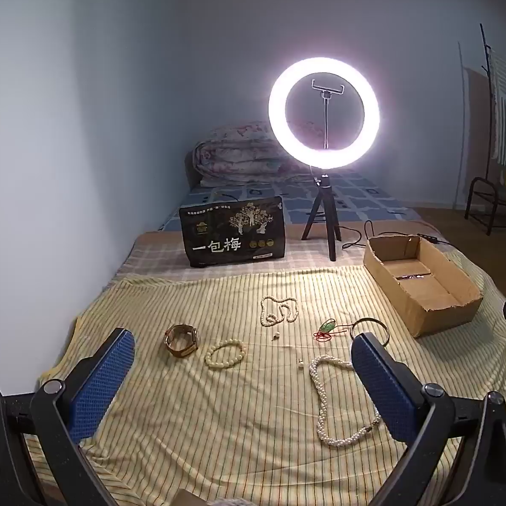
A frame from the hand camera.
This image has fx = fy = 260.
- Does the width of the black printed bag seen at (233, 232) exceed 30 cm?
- no
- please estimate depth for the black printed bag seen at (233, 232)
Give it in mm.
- I'd estimate 607 mm.
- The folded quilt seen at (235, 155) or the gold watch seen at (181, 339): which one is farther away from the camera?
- I think the folded quilt.
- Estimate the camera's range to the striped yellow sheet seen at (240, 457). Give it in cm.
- I'd estimate 24.4 cm.
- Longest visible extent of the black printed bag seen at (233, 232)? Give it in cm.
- I'd guess 24.2 cm.
